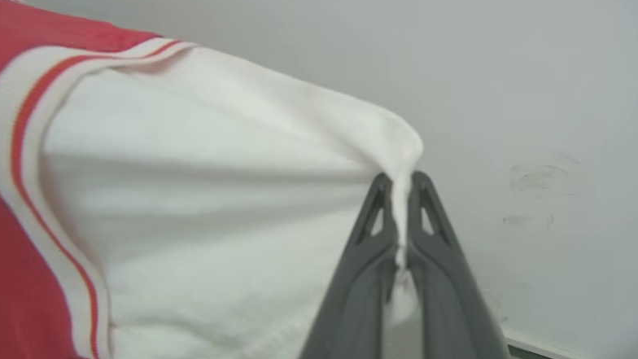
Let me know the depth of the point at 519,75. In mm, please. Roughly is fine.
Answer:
About 465 millimetres.
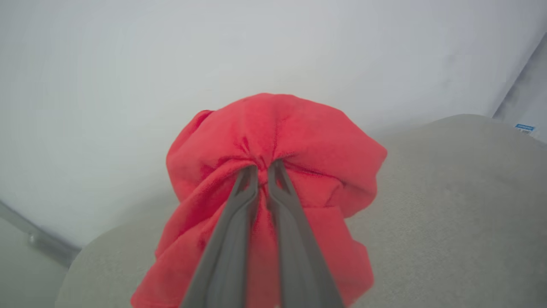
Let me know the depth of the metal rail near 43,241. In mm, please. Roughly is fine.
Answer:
About 448 millimetres.
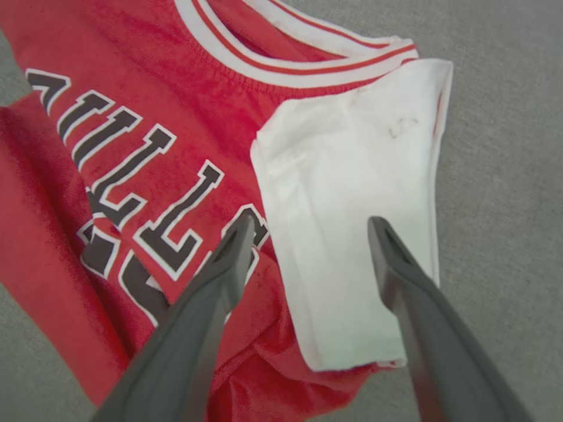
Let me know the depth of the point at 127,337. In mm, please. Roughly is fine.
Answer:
About 147 millimetres.
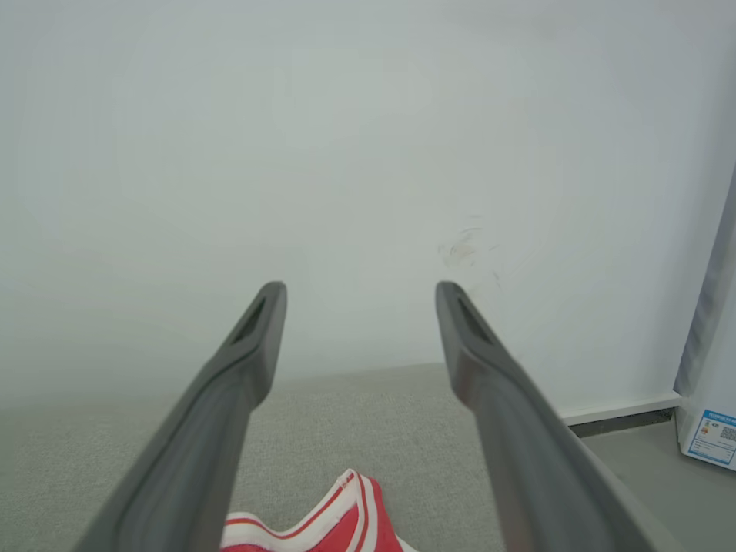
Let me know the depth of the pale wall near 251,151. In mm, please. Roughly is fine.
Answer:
About 541 millimetres.
